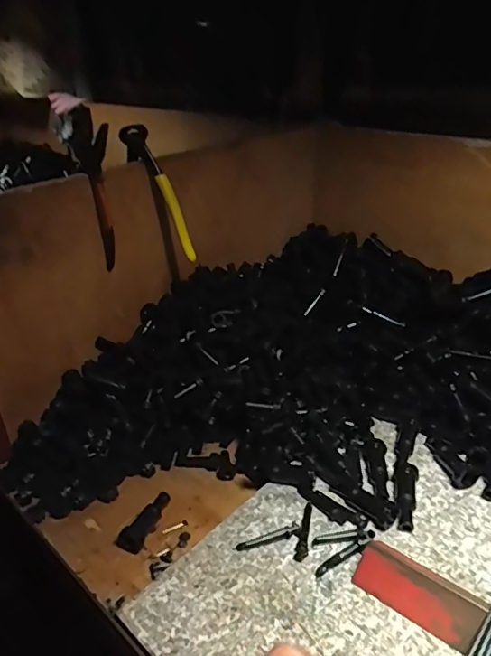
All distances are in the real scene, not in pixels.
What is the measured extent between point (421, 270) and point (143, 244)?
39.4 cm

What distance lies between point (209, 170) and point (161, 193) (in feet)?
0.27

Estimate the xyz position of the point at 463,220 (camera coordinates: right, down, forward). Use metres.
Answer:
(0.301, -0.149, 0.711)

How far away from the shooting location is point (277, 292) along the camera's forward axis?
67.2 cm

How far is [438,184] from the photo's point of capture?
0.72 meters

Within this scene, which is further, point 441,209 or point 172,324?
point 441,209

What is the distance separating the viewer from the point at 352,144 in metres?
0.78

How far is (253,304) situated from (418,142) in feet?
1.08

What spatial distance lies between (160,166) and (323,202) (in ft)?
1.18

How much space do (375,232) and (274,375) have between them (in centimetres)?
34.2

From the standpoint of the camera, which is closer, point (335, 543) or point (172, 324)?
point (335, 543)

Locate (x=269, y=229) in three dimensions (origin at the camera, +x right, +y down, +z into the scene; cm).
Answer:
(3.8, -15.6, 82.1)

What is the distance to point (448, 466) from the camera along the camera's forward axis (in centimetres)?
53.5

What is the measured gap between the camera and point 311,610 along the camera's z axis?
40.8 cm

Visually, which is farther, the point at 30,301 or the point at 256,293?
the point at 256,293

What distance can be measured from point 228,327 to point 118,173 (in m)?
0.22

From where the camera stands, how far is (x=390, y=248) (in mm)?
802

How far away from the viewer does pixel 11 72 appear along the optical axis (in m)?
1.33

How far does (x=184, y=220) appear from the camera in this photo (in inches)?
25.09

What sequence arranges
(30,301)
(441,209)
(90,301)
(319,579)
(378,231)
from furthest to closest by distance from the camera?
(378,231) → (441,209) → (90,301) → (30,301) → (319,579)

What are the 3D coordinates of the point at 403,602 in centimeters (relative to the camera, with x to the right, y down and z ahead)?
(12.5, 21.6, 40.6)

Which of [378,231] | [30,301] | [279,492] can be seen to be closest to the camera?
[279,492]

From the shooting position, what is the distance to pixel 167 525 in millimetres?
515
